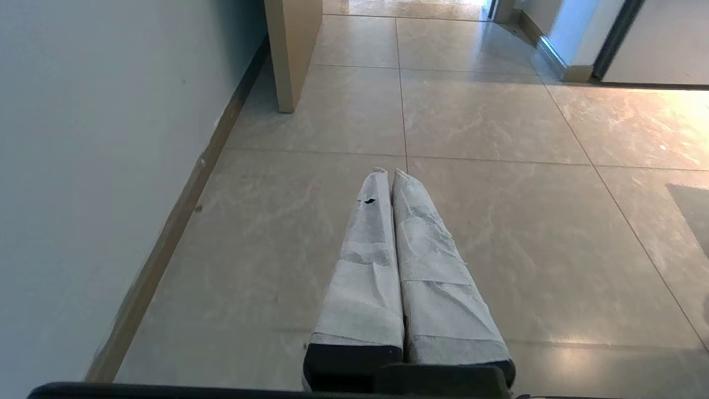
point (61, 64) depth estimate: 574 mm
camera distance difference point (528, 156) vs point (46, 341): 676 mm
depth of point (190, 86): 1011 mm
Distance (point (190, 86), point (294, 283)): 594 mm
